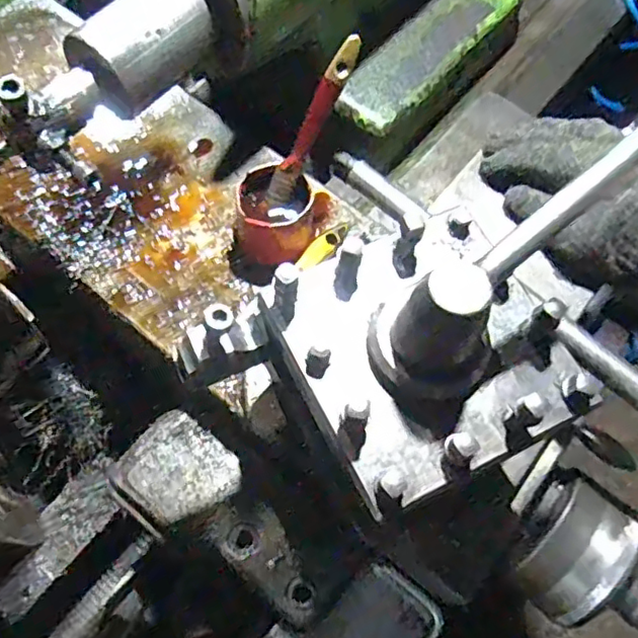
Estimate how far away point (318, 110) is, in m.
0.457
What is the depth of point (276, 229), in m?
0.487
